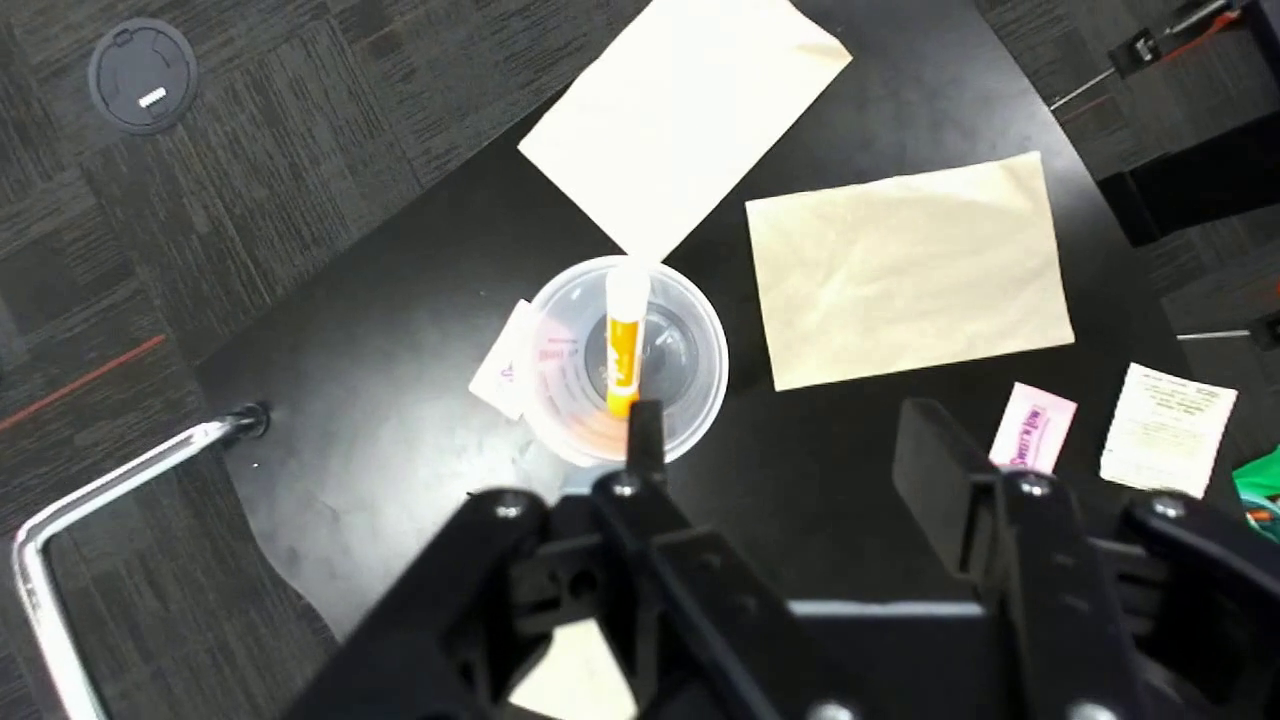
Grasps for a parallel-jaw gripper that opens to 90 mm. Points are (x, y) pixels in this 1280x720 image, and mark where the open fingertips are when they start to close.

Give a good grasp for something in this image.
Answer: [[596, 226], [627, 396]]

